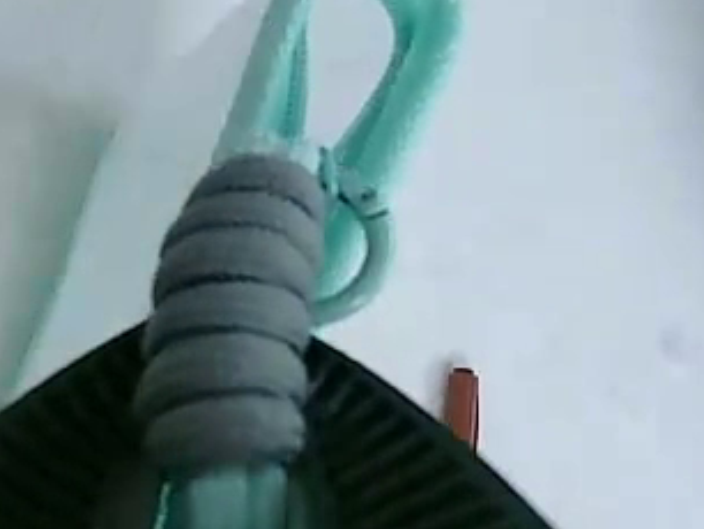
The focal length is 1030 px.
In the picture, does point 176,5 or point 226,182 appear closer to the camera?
point 226,182

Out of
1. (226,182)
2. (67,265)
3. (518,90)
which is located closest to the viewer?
(226,182)

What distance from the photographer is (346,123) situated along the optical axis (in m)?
0.405

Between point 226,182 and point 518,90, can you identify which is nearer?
point 226,182

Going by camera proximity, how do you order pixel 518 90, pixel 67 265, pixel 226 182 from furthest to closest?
pixel 518 90
pixel 67 265
pixel 226 182

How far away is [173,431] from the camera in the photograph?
0.105 meters

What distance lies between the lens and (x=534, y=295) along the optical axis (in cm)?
43.2

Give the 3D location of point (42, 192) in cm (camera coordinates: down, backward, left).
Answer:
(-2.4, -34.4, 10.4)

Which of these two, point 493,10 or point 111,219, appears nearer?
point 111,219

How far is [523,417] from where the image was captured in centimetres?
41.9

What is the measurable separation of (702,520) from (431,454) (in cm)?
37.9

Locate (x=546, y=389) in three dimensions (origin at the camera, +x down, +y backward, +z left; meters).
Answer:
(0.049, -0.426, -0.077)

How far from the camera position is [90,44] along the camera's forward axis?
0.360m

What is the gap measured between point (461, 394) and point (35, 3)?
0.694 ft

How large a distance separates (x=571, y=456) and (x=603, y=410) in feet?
0.083

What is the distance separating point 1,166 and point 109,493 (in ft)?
0.863

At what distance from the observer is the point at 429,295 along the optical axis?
408 mm

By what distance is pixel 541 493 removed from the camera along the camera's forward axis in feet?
1.366

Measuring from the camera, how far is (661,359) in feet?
1.498

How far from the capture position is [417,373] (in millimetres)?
400

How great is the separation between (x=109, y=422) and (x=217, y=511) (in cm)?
1.5

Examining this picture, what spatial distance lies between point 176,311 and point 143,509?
21 millimetres

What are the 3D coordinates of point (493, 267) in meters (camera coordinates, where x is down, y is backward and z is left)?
(0.001, -0.425, -0.057)
